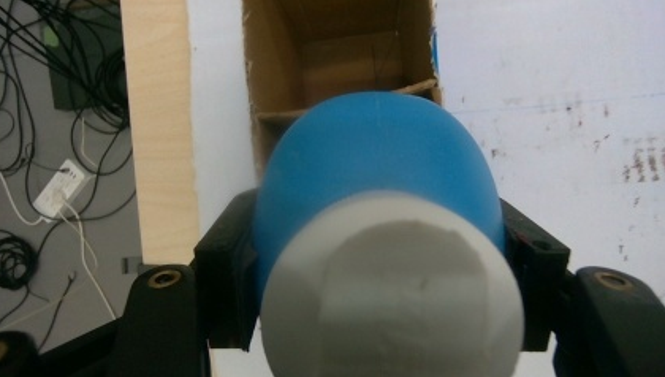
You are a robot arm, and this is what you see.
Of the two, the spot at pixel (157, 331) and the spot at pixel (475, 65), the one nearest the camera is the spot at pixel (157, 331).
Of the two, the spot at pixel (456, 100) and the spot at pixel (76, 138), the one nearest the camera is the spot at pixel (456, 100).
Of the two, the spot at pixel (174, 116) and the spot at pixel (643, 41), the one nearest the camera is the spot at pixel (643, 41).
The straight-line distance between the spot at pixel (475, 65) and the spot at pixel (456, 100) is 0.04 metres.
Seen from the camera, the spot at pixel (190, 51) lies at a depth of 0.37 metres.
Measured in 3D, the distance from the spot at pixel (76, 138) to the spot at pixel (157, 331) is 1.42 metres.
